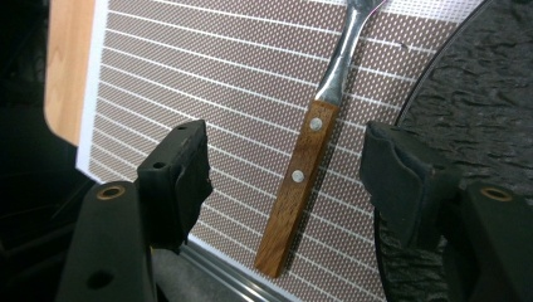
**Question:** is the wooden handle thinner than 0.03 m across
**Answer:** Yes.

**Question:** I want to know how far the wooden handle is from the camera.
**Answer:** 0.14 m.

